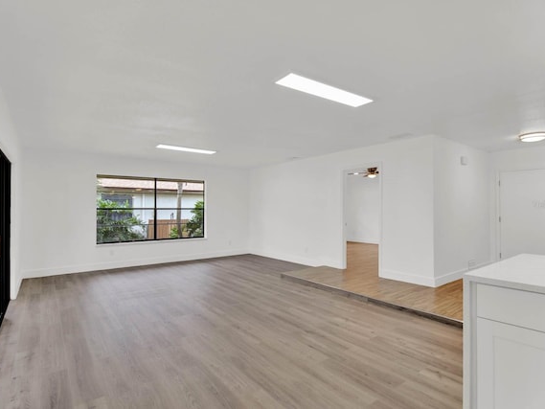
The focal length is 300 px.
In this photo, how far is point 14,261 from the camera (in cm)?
427

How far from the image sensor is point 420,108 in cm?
348

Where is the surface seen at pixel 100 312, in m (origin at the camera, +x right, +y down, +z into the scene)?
(-2.19, 1.37, 3.77)

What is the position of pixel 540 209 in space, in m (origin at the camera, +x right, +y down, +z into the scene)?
(4.81, 0.09, 5.61)

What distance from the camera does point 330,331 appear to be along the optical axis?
10.6ft

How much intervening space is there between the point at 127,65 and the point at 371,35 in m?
1.84

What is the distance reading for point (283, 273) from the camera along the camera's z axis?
5.78 metres

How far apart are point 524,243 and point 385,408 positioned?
5.52m

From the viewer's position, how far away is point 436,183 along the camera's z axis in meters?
4.77

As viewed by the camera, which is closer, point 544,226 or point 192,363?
point 192,363

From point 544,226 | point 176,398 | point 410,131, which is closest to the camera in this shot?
point 176,398

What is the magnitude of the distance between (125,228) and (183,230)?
138 cm

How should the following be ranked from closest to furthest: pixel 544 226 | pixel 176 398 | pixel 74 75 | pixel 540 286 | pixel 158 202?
pixel 540 286
pixel 176 398
pixel 74 75
pixel 544 226
pixel 158 202

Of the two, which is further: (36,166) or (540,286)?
(36,166)

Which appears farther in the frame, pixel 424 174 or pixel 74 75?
pixel 424 174

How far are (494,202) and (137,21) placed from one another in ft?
22.4

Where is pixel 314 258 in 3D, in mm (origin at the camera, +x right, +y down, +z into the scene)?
(920, 1185, 6716)

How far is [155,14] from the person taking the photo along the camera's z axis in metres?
1.76

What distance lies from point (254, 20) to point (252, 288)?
13.1 feet

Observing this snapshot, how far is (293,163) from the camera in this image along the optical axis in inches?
286

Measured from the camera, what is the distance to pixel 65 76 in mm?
2564

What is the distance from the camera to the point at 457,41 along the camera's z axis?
208 centimetres

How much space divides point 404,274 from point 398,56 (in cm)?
375
